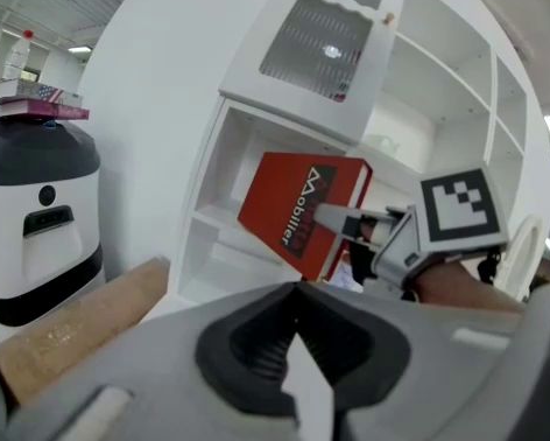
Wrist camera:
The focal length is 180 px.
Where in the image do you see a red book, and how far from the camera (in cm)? column 300, row 207, 25.8 centimeters
